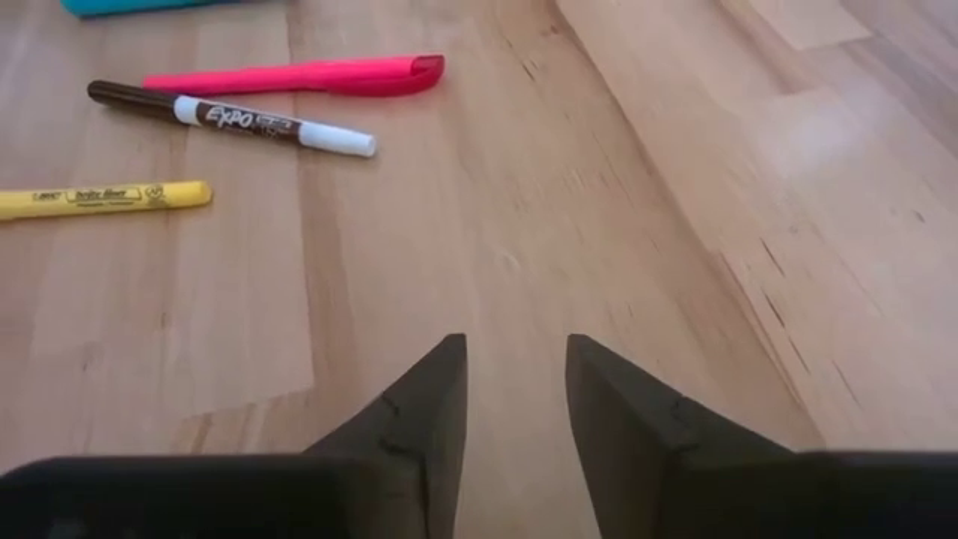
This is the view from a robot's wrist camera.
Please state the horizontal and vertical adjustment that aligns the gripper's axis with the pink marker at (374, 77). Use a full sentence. It's 54 millimeters left and 61 millimeters up in the gripper's frame.
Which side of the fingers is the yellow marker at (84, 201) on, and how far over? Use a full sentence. Laterally, the yellow marker at (84, 201) lies away from the gripper tips by 157 millimeters left.
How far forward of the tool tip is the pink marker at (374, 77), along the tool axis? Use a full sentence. Depth-wise, along the approach, the pink marker at (374, 77) lies in front of the fingers by 131 millimeters.
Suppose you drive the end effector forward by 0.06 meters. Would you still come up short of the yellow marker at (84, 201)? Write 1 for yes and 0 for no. 1
